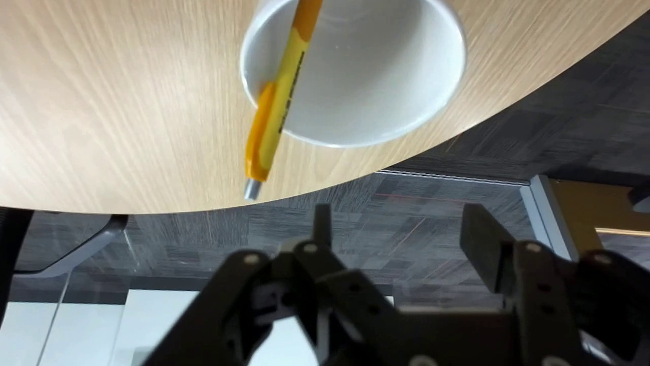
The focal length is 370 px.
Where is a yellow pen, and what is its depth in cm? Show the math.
Location: (287, 86)
Edges: (261, 92), (290, 101)
Apparent size = √((290 - 261)² + (101 - 92)²) = 30 px
True size ≈ 1.3 cm
Depth = focal length × true size / apparent size = 370 × 1.3 / 30 = 16.0 cm
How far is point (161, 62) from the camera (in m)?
0.258
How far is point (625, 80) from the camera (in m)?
1.221
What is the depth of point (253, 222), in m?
2.160
